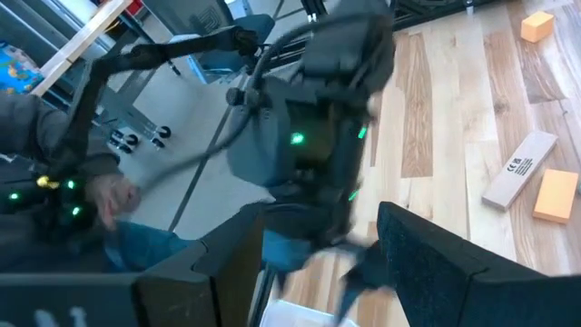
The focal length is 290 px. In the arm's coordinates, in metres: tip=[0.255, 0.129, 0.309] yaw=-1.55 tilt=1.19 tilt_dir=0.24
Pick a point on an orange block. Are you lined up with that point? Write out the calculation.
Orange block: at (554, 205)
Where the gripper would land if it went straight down: below the image
Gap right in the image ≈ 0.164 m
Gap up in the image ≈ 0.137 m
Image right, in the arm's axes = (cos(yaw), sin(yaw)) = (cos(-1.55), sin(-1.55)) = (0.021, -1.000)
Image up, in the arm's axes = (-sin(yaw), cos(yaw)) = (1.000, 0.021)
Move = gap right × image right + gap up × image up = 0.164 × (0.021, -1.000) + 0.137 × (1.000, 0.021) = (0.140, -0.161) m
Goal = tip + move = (0.255, 0.129) + (0.140, -0.161) = (0.395, -0.032) m
Length of the move = √(0.140² + (-0.161)²) = 0.213 m
Lined up (within 0.02 m)? 0.213 ≥ 0.02, so no
